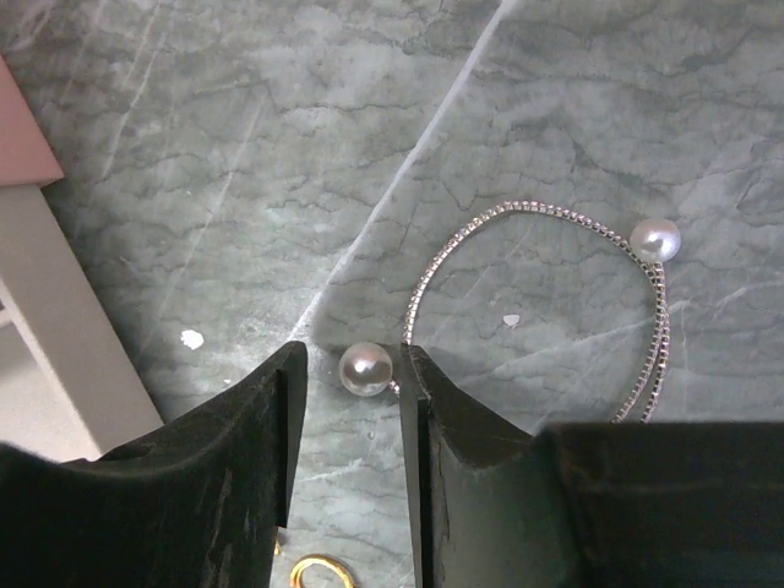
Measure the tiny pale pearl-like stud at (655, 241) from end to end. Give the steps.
Physical span ≈ 1.1 cm
Edge pixels: (655, 218), (655, 262)
Apparent span = 262 − 218 = 44 px
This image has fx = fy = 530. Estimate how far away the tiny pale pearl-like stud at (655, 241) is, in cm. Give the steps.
Distance from the camera = focal length × physical span / apparent span = 530 × 1.1 / 44 = 13.2 cm
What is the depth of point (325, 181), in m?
0.15
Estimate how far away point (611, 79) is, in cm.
13.1
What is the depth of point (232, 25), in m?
0.14
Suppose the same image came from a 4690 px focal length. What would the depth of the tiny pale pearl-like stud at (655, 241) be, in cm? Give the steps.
Distance from the camera = focal length × physical span / apparent span = 4690 × 1.1 / 44 = 117.2 cm
